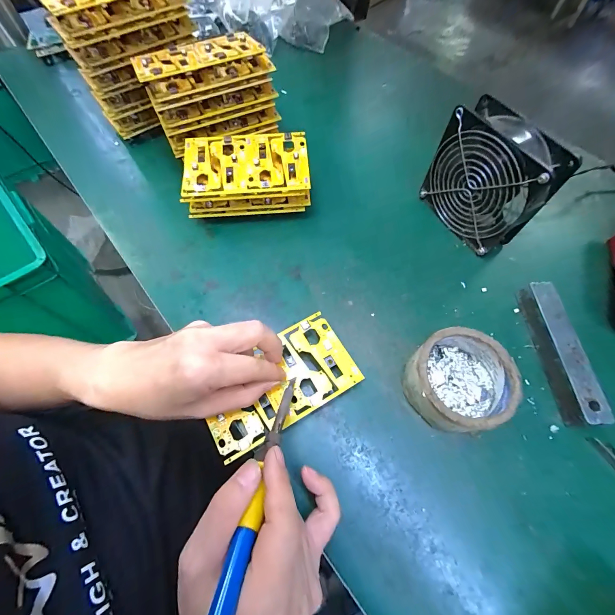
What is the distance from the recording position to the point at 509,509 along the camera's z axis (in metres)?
0.253

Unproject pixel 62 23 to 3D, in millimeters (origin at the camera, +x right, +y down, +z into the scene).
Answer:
(-254, -295, 319)

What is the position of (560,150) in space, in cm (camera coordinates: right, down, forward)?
(22.5, -14.0, 27.3)

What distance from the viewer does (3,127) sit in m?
1.212

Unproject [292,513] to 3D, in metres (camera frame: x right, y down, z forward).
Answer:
(-0.009, 0.124, 0.185)

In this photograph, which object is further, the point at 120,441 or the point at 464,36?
the point at 464,36

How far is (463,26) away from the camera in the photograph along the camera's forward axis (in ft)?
6.262

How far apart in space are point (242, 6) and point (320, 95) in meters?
0.288

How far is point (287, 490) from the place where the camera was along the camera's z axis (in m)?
0.193

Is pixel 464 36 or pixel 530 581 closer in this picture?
pixel 530 581

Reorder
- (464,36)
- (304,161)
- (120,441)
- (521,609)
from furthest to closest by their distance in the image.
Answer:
(464,36) → (304,161) → (120,441) → (521,609)

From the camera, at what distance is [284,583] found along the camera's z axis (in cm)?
16.8

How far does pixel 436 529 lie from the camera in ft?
0.817

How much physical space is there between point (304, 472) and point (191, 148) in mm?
356

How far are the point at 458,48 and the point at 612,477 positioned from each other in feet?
8.316

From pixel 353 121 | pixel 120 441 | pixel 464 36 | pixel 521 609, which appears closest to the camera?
pixel 521 609

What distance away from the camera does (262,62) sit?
35.6 centimetres

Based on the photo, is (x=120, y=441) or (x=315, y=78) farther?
(x=315, y=78)

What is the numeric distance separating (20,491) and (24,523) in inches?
0.82

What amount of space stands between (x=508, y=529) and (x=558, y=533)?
0.039 meters

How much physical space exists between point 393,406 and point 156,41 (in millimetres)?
499

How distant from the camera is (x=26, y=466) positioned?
0.226 m

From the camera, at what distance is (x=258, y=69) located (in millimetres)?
357
